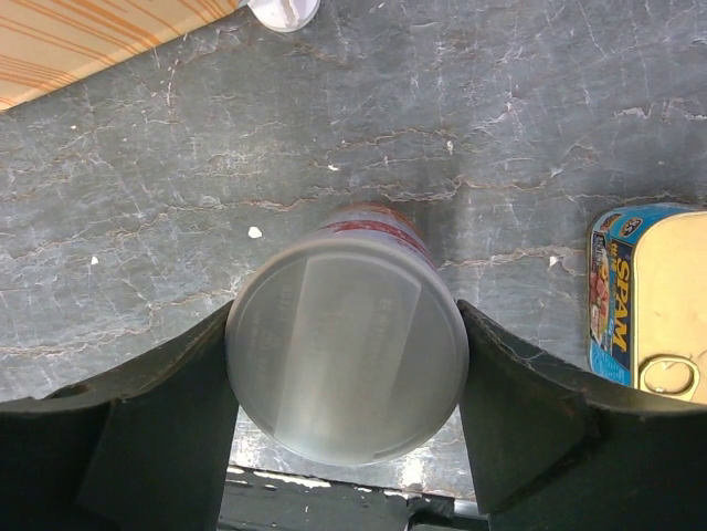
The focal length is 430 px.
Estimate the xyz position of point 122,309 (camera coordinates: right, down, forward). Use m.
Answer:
(-0.136, 0.025, 0.253)

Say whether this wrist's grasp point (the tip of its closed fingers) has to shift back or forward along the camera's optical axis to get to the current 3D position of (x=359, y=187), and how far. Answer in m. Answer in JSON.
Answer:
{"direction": "forward", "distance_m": 0.074}

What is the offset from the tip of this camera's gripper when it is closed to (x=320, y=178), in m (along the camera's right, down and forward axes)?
(-0.015, -0.062, 0.074)

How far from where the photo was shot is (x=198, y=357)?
0.10 m

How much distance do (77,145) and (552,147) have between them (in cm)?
24.9

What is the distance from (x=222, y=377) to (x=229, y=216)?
133 mm

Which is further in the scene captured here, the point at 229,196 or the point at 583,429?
the point at 229,196

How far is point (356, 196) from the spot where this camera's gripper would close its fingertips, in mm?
92

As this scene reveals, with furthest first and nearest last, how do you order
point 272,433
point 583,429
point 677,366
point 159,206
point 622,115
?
point 159,206 > point 622,115 > point 677,366 > point 272,433 > point 583,429

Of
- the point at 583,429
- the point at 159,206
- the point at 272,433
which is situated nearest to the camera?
the point at 583,429

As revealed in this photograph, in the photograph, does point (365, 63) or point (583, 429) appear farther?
point (365, 63)

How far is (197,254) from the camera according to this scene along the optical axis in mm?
240

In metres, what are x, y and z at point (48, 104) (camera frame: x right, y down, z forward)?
(-0.164, -0.087, 0.229)

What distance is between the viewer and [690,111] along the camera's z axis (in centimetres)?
20.0

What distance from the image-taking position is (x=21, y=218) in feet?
0.81

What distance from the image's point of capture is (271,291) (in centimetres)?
11.1

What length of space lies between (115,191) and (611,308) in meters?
0.26

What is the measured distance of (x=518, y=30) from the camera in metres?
0.20

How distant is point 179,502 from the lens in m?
0.09

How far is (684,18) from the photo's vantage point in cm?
19.2

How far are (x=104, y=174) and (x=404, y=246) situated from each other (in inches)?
7.59

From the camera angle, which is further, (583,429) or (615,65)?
(615,65)

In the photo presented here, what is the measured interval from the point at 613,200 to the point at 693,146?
4.2 centimetres

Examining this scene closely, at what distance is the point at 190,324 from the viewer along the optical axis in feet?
0.82

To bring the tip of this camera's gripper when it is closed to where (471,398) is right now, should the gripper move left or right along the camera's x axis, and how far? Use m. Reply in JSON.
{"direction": "right", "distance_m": 0.035}

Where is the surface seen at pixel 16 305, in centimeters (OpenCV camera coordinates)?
(-20.5, 2.4, 25.9)

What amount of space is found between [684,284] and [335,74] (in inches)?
7.04
